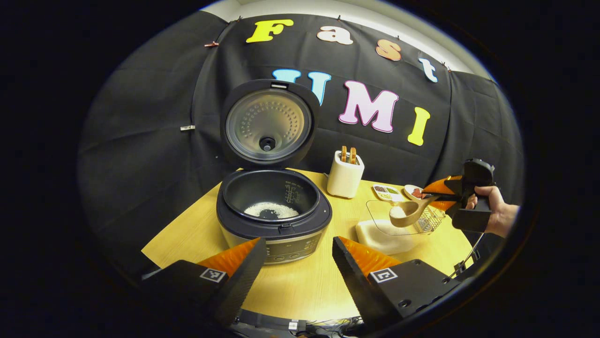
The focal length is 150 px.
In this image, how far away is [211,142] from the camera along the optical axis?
80.5cm

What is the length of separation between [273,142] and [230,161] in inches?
4.87

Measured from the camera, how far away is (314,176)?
0.772 metres

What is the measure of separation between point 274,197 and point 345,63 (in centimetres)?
89.0

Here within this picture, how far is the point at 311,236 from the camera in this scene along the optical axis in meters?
0.229

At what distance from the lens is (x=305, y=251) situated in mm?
253

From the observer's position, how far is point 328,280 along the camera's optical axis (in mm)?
240

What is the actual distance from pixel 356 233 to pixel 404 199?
1.432 ft

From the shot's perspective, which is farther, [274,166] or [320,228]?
[274,166]

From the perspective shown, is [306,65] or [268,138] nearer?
[268,138]

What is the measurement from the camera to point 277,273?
250 millimetres

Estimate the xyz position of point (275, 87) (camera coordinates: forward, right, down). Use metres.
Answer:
(0.259, -0.051, -0.197)

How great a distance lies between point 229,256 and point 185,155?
36.45 inches

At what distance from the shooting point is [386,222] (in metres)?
0.418

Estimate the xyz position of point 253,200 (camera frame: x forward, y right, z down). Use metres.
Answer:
(0.398, -0.132, 0.088)

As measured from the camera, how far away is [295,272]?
0.261 metres

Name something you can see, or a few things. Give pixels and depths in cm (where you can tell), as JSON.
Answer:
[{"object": "wooden spoon", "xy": [409, 212]}, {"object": "little rice", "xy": [277, 208], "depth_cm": 40.9}, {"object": "clear rice container", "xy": [386, 231]}, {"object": "white toaster", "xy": [345, 174], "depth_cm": 55.9}]

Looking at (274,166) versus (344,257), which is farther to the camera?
(274,166)
